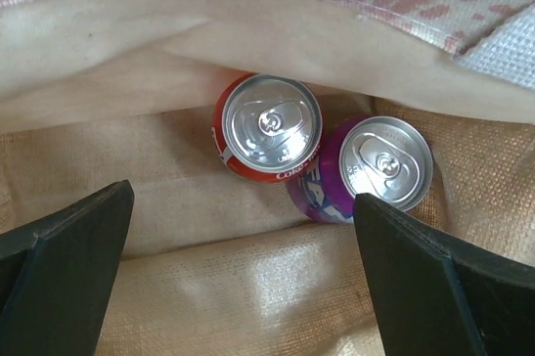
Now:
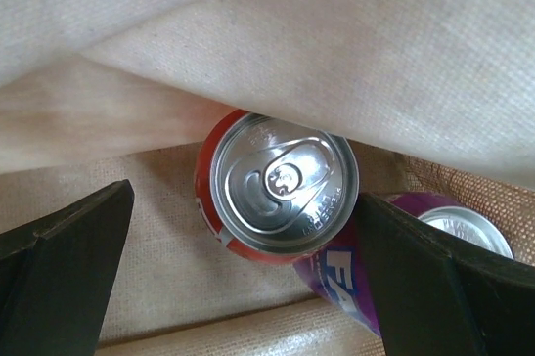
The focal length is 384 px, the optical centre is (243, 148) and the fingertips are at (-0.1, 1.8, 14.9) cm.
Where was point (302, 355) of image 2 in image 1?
[296, 261]
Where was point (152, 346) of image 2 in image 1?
[181, 255]
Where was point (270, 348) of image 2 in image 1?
[272, 255]
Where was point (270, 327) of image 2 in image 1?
[272, 240]
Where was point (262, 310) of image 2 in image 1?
[267, 232]
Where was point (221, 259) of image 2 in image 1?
[234, 194]
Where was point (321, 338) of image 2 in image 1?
[311, 250]
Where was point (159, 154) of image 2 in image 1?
[185, 113]
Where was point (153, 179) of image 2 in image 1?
[180, 131]
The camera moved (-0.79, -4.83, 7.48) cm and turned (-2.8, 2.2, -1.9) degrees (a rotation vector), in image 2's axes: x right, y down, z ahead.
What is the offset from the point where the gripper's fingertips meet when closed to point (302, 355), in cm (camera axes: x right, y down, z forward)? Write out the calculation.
In image 1: (296, 261)
Lens distortion: small
With the camera's turn undone = (296, 261) rotated by (2.8, -2.2, 1.9) degrees = (277, 242)
Shift in y = 242 - 355 = -113 px
Pixels from centre = 242 - 148 = 94 px
Depth = (focal length * move down - pixels from centre * move ahead) / shift = (384 * (-4.83) - 94 * 7.48) / (-113) = (-1854.72 - 703.12) / (-113) = -2557.84 / (-113) = 22.6 cm
Right of the camera ~ 3.5 cm
Down from the camera ~ 12.4 cm
Offset = (right, down, depth) - fingertips = (3.5, 12.4, 22.6) - (-0.1, 1.8, 14.9) = (3.6, 10.6, 7.7) cm
Would the fingertips close on that exact spot? no
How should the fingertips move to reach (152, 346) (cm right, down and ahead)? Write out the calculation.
In image 1: (181, 255)
Lens distortion: small
With the camera's turn undone = (181, 255) rotated by (2.8, -2.2, 1.9) degrees = (163, 233)
Shift in y = 233 - 346 = -113 px
Pixels from centre = 233 - 148 = 85 px
Depth = (focal length * move down - pixels from centre * move ahead) / shift = (384 * (-4.83) - 85 * 7.48) / (-113) = (-1854.72 - 635.8) / (-113) = -2490.52 / (-113) = 22.0 cm
Right of the camera ~ -5.3 cm
Down from the camera ~ 11.5 cm
Offset = (right, down, depth) - fingertips = (-5.3, 11.5, 22.0) - (-0.1, 1.8, 14.9) = (-5.2, 9.7, 7.1) cm
Would the fingertips close on that exact spot? no
